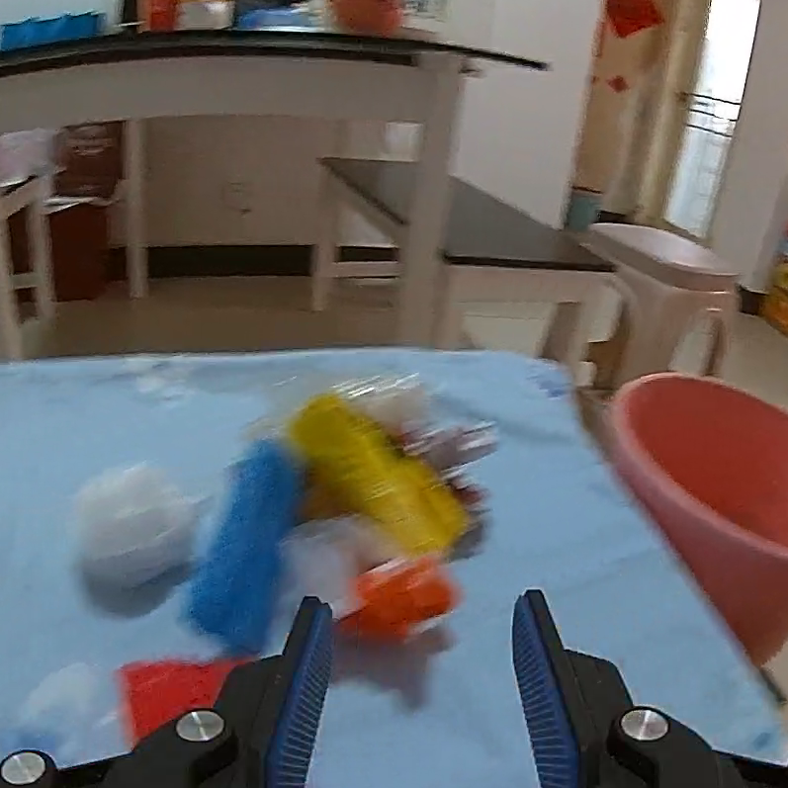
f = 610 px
Q1. Suppose you trimmed away the left half of the picture. Would most of the bucket at (728, 495) remain?
A1. yes

Q2. In 'from the camera, the white crumpled wad is on the ___ of the orange packet at (403, 598)', which option is incorrect, right or left?
A2. right

Q3. Which piece, left or right, would the orange packet at (403, 598) land in if the picture were sliced top to bottom at a point between the white crumpled wad and the orange packet at (403, 598)?
A3. right

Q4. If sunlight bounced off a mirror at the red packet at (172, 693) and landed on the yellow wrapper, which way in the frame would the reflected light travel, left or right?
A4. right

Q5. After rotating the image 180 degrees, does the yellow wrapper appear to the left of the red packet at (172, 693)?
A5. yes

Q6. Should a rope on the bucket at (728, 495) be pulled leftwards to centre it in the frame?
A6. yes

